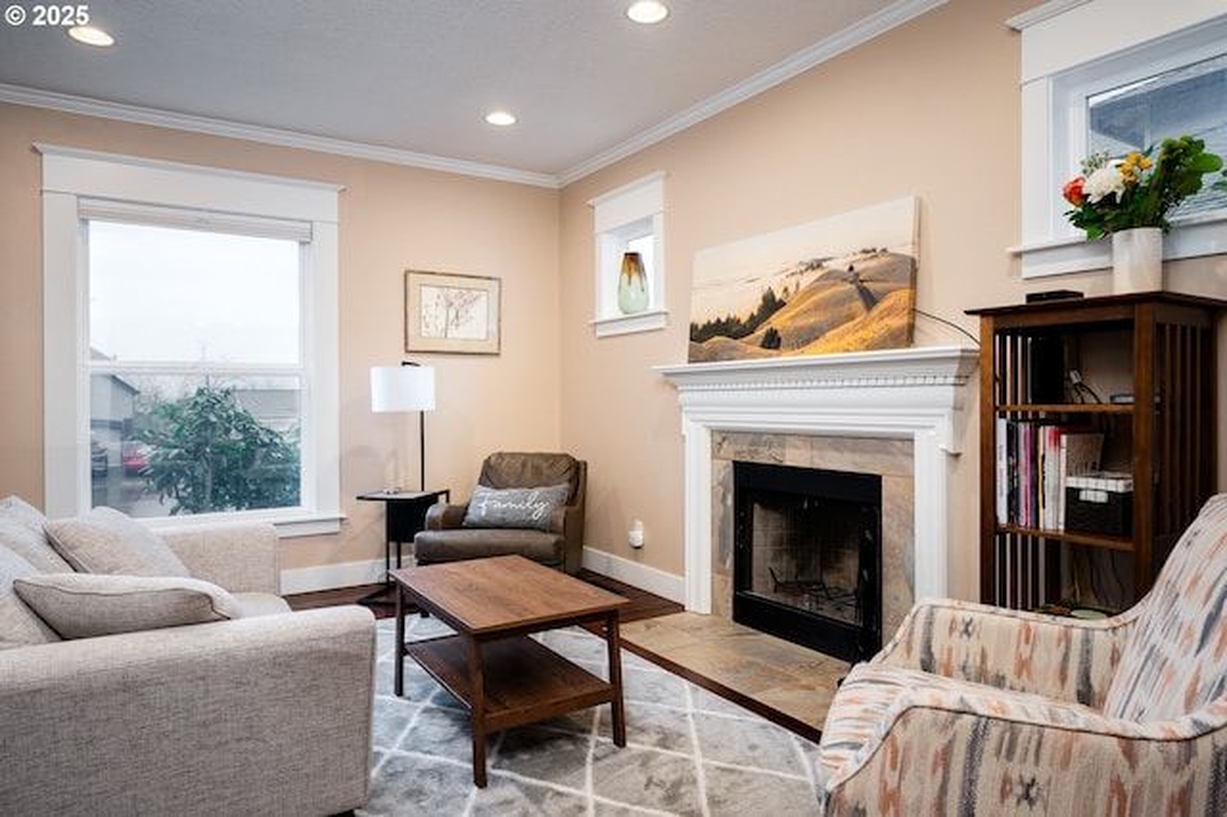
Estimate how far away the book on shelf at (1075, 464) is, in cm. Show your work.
Edge pixels: (1069, 432), (1064, 530)
Physical size ≈ 28.8 cm
Size in the image = √((1069 − 1064)² + (530 − 432)²) = 98 px
Focal length ≈ 760 px
Distance = focal length × physical size / size in the image = 760 × 28.8 / 98 = 223.3 cm
